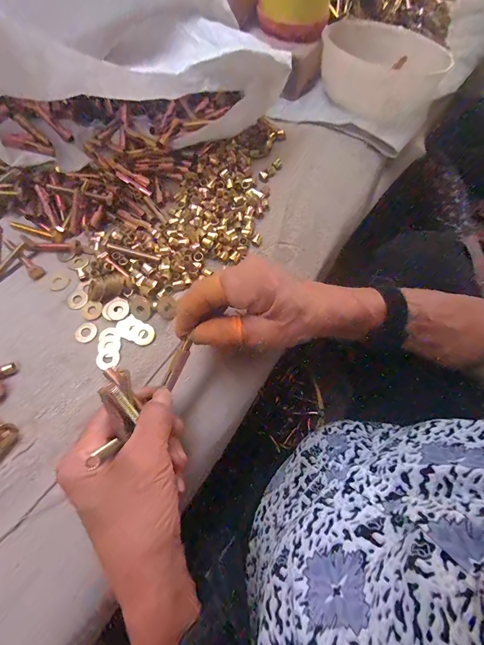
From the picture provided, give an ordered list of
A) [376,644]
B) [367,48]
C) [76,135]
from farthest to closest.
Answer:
[367,48], [76,135], [376,644]

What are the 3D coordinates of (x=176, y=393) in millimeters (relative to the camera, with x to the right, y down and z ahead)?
(-55, 61, 251)

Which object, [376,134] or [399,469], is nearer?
[399,469]

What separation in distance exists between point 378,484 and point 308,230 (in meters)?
0.255

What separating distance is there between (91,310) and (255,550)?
28.2 centimetres

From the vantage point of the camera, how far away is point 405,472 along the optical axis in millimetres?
223

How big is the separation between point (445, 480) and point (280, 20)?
52.2 cm

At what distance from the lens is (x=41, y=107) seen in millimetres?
337

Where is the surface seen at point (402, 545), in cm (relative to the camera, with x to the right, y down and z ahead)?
(9.5, 13.2, 17.5)

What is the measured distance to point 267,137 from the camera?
1.247 feet

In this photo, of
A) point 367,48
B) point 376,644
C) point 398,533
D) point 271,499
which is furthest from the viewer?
point 367,48

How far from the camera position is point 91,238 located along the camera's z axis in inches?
12.54

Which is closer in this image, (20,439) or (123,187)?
(20,439)

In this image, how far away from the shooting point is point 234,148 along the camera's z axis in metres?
0.356

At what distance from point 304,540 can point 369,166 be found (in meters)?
0.405

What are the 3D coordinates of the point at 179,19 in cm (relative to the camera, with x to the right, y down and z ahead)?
(-6.4, -31.2, 30.5)

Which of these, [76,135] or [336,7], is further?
[336,7]

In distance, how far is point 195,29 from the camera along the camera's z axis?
304mm

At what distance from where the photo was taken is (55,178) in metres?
0.316

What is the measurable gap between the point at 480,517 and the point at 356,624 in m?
0.091

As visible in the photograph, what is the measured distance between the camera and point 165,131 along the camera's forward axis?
34.4 cm

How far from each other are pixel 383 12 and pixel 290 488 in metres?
0.660

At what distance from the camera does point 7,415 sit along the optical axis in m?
0.247
